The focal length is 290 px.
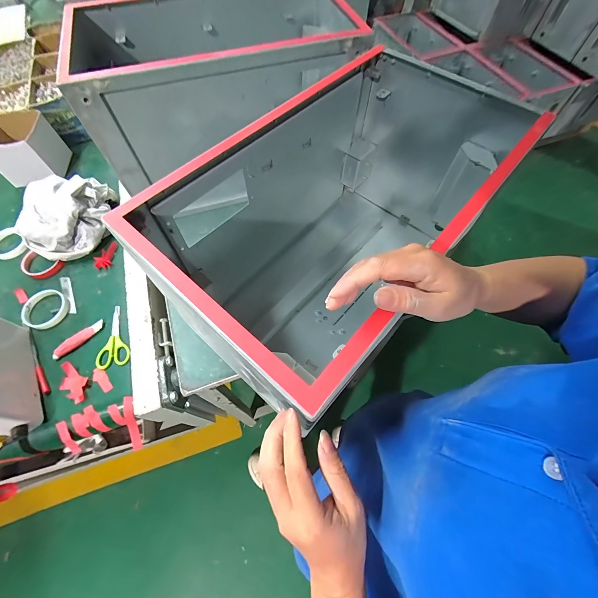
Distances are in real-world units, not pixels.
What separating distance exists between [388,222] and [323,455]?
0.61 metres

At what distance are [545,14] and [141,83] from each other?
2.02 metres

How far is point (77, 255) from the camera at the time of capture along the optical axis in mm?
663

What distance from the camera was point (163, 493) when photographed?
3.688 feet

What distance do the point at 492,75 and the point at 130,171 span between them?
216.2 cm

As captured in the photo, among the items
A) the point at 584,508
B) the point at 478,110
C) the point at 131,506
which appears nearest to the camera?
the point at 584,508

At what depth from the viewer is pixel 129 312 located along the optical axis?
0.60 m

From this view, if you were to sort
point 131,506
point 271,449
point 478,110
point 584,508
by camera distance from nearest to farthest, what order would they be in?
point 584,508
point 271,449
point 478,110
point 131,506

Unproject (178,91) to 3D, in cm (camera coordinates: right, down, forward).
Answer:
(-20.3, -35.1, 49.5)

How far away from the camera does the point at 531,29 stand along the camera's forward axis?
1574mm

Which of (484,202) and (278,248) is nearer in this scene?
(484,202)

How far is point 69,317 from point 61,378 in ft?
0.42

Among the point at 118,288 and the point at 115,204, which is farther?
the point at 115,204

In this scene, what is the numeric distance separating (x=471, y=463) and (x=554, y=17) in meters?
2.24

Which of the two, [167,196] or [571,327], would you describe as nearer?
[571,327]

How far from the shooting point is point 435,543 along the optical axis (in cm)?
16.8

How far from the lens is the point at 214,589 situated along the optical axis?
39.65 inches

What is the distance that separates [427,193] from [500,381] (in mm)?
547

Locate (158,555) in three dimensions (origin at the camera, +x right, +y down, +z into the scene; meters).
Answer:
(-0.493, 0.901, 1.032)

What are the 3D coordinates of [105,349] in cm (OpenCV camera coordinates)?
(-37.4, 9.8, 56.6)

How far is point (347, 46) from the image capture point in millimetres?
531

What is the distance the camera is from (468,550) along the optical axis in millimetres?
156

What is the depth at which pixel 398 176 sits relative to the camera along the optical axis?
664mm
